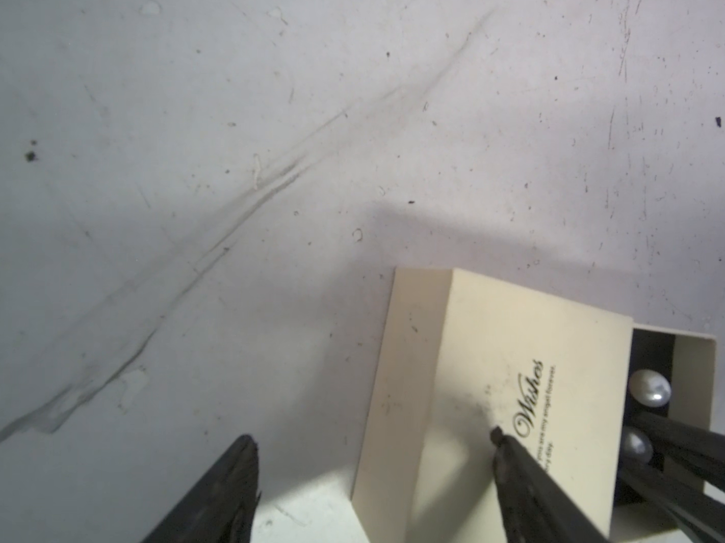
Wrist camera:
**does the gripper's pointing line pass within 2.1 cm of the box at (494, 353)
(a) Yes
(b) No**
(b) No

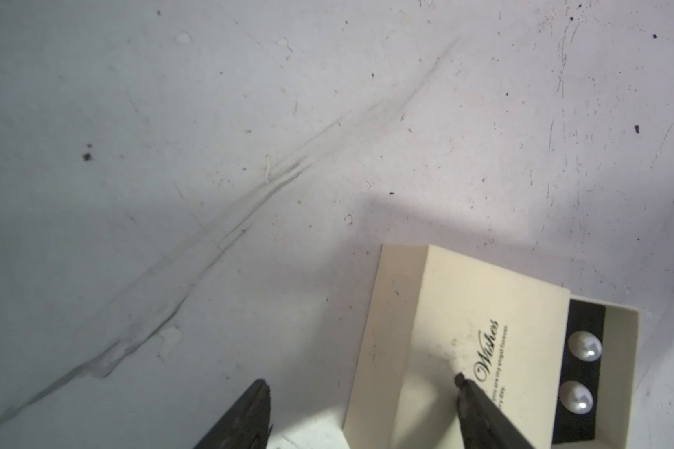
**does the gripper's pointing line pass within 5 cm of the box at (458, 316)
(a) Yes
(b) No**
(a) Yes

